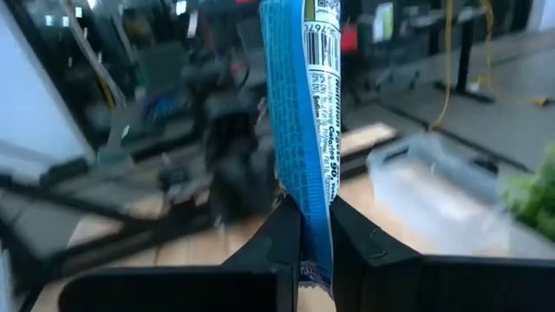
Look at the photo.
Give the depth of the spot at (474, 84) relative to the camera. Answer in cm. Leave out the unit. 287.2
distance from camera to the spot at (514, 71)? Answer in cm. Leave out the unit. 296.8
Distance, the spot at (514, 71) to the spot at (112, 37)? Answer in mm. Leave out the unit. 4220
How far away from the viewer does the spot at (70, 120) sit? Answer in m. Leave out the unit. 2.919
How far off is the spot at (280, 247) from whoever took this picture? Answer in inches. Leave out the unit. 2.5
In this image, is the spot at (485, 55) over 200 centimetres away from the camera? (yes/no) yes
